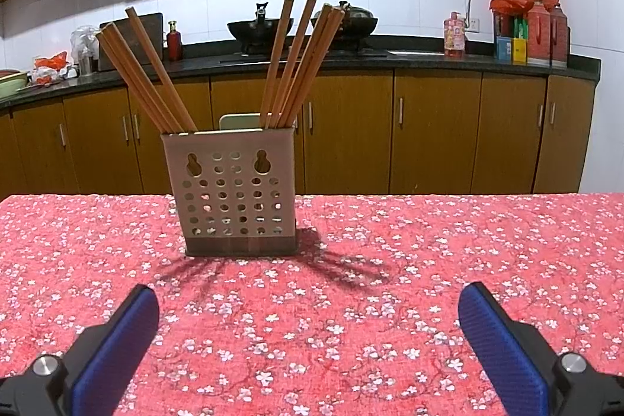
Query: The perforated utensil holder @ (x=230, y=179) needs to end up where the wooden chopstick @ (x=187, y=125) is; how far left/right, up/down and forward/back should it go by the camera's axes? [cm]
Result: left: 4.0 cm / up: 5.2 cm / back: 2.0 cm
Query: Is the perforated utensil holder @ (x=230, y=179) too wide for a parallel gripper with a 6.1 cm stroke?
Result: yes
